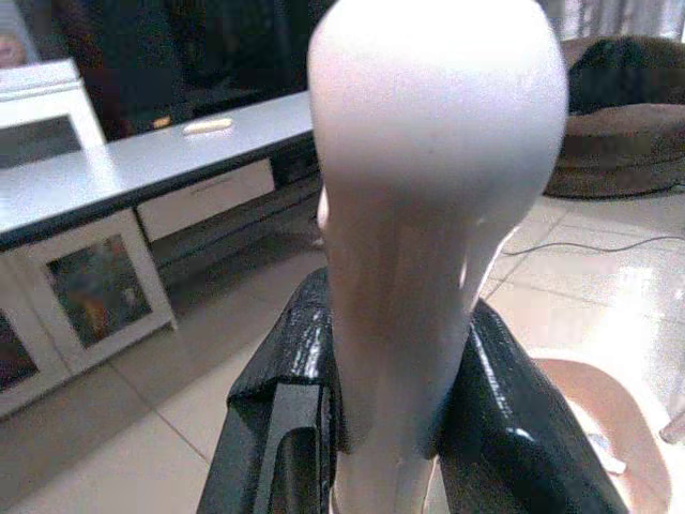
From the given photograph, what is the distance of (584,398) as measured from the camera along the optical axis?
0.56 metres

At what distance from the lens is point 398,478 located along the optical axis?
3.02 inches

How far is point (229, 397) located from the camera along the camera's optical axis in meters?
0.07

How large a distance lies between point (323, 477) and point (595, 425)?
601 mm

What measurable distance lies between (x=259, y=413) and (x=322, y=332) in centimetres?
1.5

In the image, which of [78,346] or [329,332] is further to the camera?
[78,346]

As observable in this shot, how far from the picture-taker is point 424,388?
61 millimetres

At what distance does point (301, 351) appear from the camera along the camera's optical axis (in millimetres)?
64

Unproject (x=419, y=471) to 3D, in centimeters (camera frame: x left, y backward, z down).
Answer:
(-1.3, -7.6, 3.8)

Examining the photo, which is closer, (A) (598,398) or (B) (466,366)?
(B) (466,366)

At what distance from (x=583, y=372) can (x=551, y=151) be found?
57.6cm

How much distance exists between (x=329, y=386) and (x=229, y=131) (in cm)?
105.1

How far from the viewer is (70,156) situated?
1035 millimetres

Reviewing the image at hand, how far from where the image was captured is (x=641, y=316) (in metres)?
1.12

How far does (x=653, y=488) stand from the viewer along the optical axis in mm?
455

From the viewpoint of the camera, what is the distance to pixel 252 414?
0.06 m

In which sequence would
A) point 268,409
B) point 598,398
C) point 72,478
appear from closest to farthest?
point 268,409 → point 598,398 → point 72,478

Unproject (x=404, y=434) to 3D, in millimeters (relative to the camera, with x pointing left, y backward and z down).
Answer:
(-9, -67, 27)

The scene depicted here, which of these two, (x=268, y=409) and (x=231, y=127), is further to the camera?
(x=231, y=127)

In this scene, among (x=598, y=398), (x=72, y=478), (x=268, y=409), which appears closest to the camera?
(x=268, y=409)

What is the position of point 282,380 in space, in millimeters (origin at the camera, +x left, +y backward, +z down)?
(9, -61, 17)
